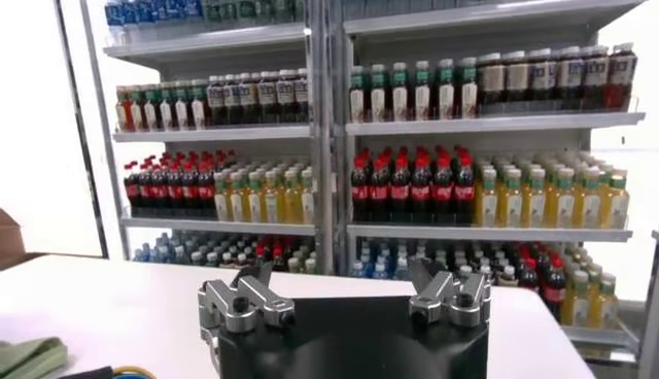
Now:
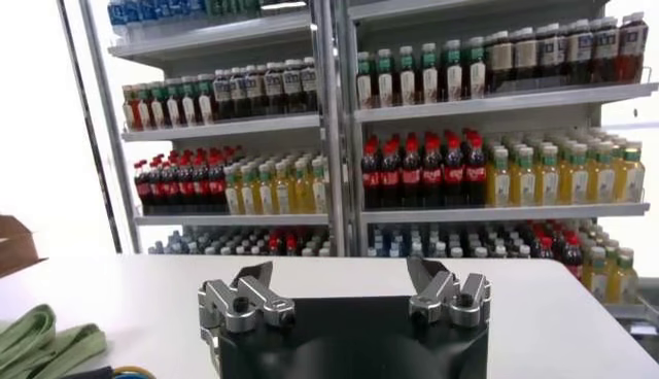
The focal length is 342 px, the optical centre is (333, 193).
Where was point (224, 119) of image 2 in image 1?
[217, 125]
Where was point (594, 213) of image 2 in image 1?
[579, 238]
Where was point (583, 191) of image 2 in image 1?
[568, 215]
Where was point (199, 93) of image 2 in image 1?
[192, 97]
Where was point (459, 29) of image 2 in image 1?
[453, 48]
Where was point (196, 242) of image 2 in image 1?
[183, 246]
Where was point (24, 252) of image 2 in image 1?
[10, 246]
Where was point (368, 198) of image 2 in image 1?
[356, 211]
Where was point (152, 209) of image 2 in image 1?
[141, 211]
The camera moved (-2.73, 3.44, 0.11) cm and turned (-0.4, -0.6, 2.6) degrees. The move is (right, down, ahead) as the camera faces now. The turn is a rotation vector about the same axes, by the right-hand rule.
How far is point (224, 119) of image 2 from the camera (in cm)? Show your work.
Same point in image 1: (217, 125)
Lens distortion: small
Without the rotation = (217, 125) rotated by (0.4, 0.6, -2.6) degrees = (218, 128)
Parallax in y = 128 − 119 = 9 px, too small to triangulate
Estimated depth ≈ 132.4 cm
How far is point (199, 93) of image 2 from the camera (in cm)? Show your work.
Same point in image 1: (192, 97)
Lens distortion: small
Without the rotation = (192, 97) rotated by (0.4, 0.6, -2.6) degrees = (192, 101)
Parallax in y = 101 − 93 = 8 px, too small to triangulate
Estimated depth ≈ 132.4 cm
